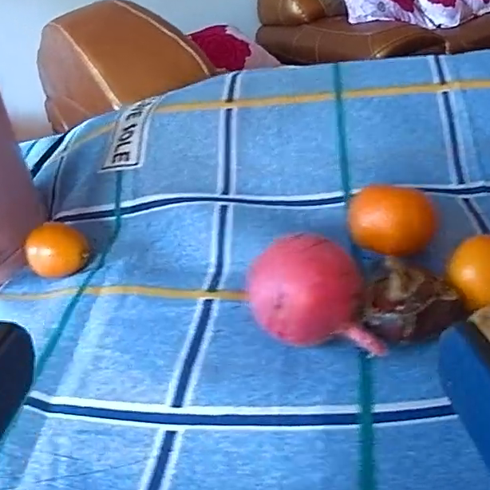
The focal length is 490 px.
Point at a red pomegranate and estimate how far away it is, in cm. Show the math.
Location: (306, 290)
Endpoints: (245, 284), (365, 296)
Apparent size = √((365 − 245)² + (296 − 284)²) = 121 px
Physical size ≈ 5.3 cm
Depth = focal length × physical size / apparent size = 490 × 5.3 / 121 = 21.5 cm
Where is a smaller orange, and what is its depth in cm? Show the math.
Location: (57, 250)
Endpoints: (57, 222), (57, 278)
Apparent size = 278 − 222 = 56 px
Physical size ≈ 3.5 cm
Depth = focal length × physical size / apparent size = 490 × 3.5 / 56 = 30.6 cm
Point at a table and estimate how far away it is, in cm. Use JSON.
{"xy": [247, 479], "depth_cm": 15.8}
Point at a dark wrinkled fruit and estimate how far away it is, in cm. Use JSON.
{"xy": [411, 299], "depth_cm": 19.5}
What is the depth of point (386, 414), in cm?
17.2
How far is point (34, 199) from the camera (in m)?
0.343
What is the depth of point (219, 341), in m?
0.225
